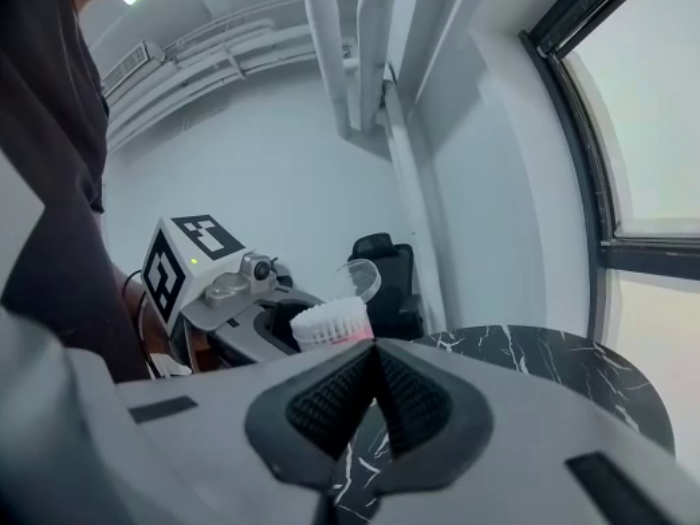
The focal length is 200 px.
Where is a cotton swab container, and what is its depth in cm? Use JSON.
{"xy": [335, 322], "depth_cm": 12.0}
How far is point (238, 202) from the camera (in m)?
1.469
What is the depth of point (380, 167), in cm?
156.2
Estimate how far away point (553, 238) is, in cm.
50.8
